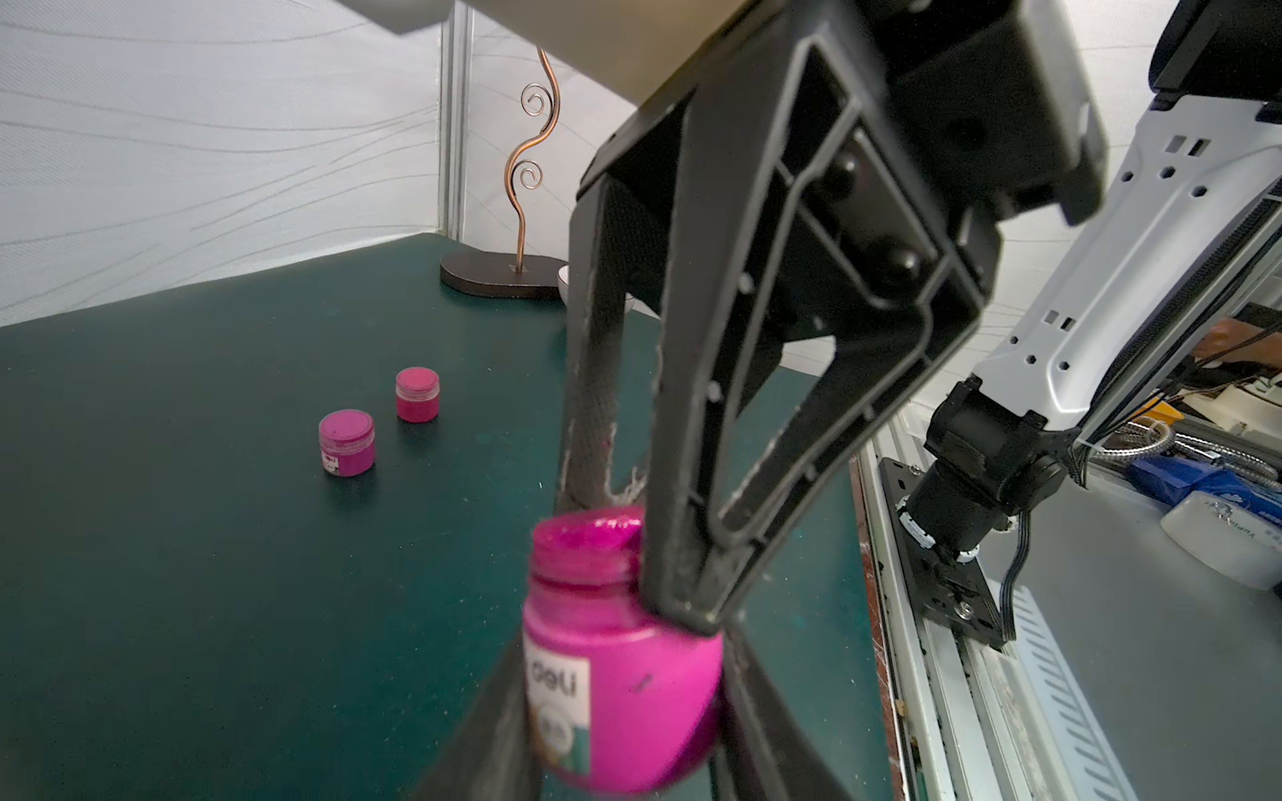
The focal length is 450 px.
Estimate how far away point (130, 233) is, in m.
0.418
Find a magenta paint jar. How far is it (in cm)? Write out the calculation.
Location: (621, 674)
Endpoints: (525, 656), (722, 644)
Apparent size = √((722 − 525)² + (656 − 644)²) = 197 px
Physical size ≈ 3.2 cm
Distance from the camera = focal length × physical size / apparent size = 450 × 3.2 / 197 = 7.3 cm
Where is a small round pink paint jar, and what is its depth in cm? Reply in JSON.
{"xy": [344, 426], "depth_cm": 31.3}
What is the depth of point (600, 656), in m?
0.067
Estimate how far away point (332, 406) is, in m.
0.376
